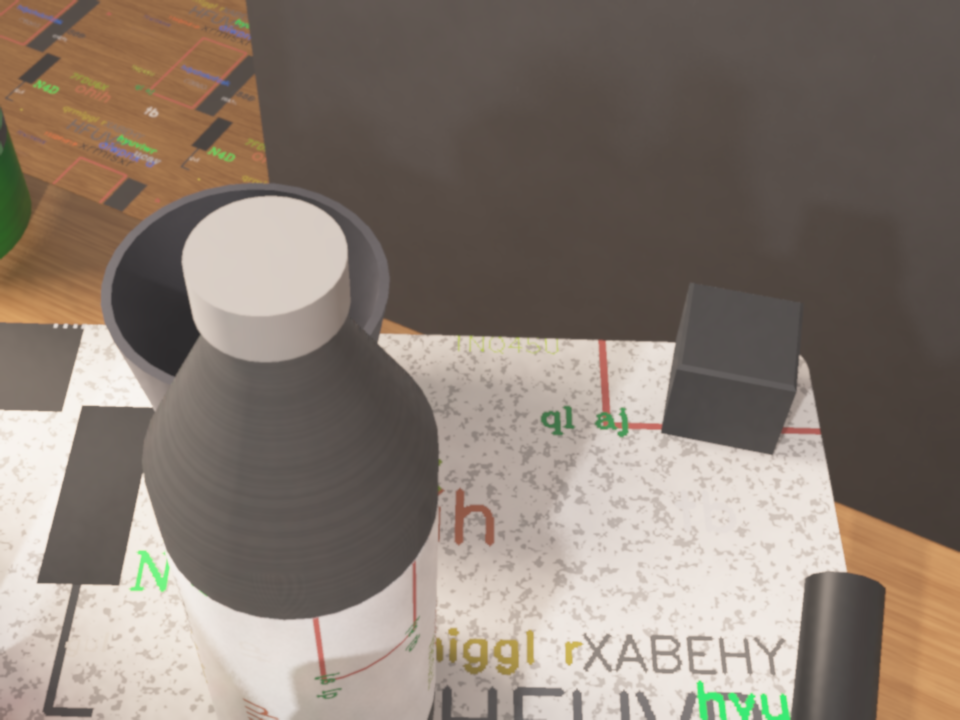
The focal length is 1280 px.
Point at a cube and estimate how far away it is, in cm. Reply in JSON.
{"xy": [733, 369], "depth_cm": 42.8}
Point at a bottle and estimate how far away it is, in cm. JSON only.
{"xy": [296, 481], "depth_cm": 25.3}
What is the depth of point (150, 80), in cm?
184.5
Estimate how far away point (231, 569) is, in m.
0.263
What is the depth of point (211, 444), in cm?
25.3
